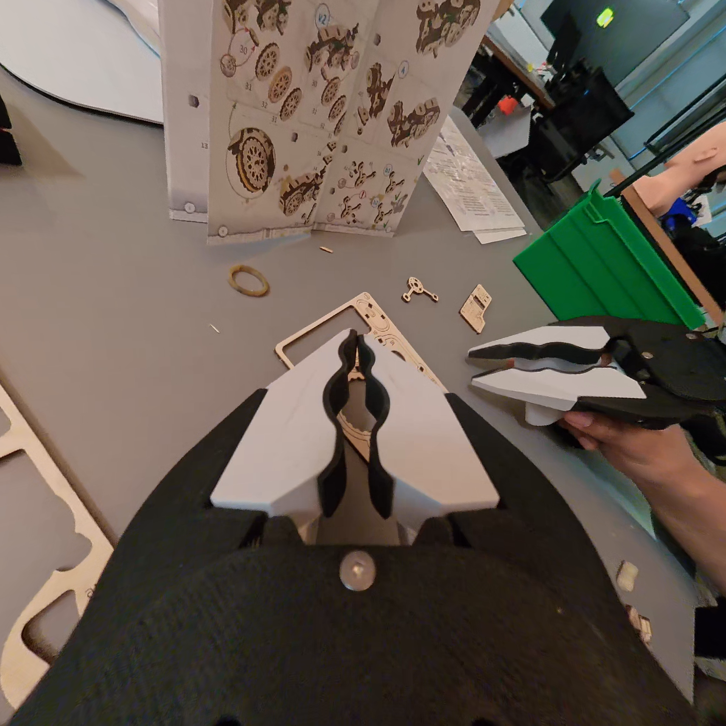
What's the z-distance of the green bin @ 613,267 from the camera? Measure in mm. Approx. 347 millimetres.
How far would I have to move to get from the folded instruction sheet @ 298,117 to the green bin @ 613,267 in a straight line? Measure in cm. Approx. 37.3 centimetres.
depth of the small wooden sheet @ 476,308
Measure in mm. Approx. 298 millimetres.
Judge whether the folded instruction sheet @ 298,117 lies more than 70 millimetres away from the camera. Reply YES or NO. YES.
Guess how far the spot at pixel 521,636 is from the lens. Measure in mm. Approx. 43 millimetres.
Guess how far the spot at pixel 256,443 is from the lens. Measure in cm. Approx. 7.7 centimetres.
